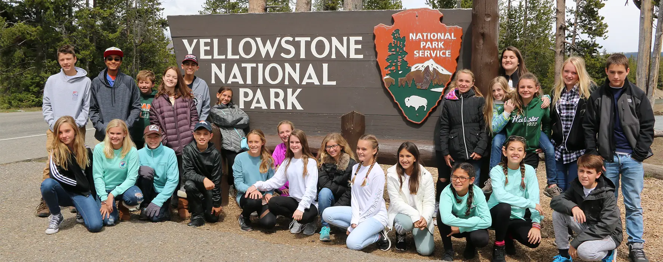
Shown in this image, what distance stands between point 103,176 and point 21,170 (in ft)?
11.1

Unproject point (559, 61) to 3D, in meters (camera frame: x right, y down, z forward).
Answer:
(7.45, -2.28, 15.59)

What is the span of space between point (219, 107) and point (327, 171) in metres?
1.68

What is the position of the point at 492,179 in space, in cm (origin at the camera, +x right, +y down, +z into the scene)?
(138, 41, 408)

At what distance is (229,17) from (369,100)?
198cm

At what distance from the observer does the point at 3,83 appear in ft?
73.2

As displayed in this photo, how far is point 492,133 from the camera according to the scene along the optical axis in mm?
4496

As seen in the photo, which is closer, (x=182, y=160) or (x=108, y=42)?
(x=182, y=160)

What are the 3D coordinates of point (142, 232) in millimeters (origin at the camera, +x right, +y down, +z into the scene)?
(-1706, 910, 4297)

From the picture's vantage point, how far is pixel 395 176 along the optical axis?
4.23 metres

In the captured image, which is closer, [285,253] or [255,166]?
[285,253]

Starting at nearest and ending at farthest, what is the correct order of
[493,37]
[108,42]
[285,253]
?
1. [285,253]
2. [493,37]
3. [108,42]

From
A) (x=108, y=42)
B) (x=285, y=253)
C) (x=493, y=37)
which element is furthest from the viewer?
(x=108, y=42)

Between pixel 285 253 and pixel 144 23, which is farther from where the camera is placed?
pixel 144 23

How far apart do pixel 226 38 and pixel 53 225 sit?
274 centimetres

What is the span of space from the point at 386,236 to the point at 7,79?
24162 millimetres

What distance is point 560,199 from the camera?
384cm

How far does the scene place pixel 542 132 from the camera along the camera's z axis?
14.5 ft

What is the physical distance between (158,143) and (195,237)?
46.9 inches

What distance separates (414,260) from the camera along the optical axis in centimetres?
376

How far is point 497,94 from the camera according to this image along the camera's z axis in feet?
14.6

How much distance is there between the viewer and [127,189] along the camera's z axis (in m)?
4.63

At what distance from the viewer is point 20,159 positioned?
27.0 feet
